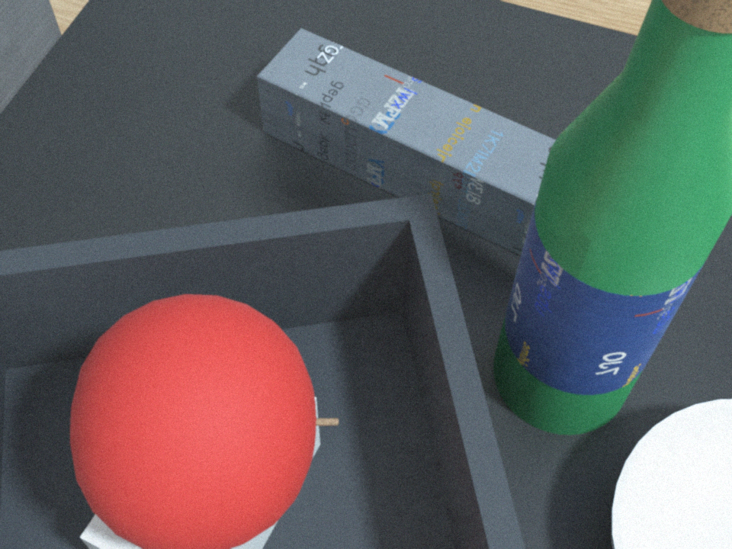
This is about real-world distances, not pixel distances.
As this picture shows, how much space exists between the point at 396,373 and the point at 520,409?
0.056 meters

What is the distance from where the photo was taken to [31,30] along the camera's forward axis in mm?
705

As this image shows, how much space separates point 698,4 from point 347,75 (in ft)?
0.816

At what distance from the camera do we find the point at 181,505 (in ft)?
0.879

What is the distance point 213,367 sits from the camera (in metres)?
0.271

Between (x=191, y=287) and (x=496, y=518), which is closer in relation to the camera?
(x=496, y=518)

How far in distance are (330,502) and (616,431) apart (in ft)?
0.414

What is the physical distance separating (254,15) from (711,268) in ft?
0.938

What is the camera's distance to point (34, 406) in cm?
40.3

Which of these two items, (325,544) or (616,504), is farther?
(325,544)

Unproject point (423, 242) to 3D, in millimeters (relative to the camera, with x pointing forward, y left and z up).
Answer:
(363, -22, 13)

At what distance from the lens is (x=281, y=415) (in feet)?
0.912

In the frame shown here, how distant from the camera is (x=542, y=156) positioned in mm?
429

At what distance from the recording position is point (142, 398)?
0.875ft

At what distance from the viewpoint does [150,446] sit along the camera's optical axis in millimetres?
264

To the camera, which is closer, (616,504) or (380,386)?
(616,504)

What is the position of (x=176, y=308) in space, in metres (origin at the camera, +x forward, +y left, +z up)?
(0.288, 0.058, -0.010)

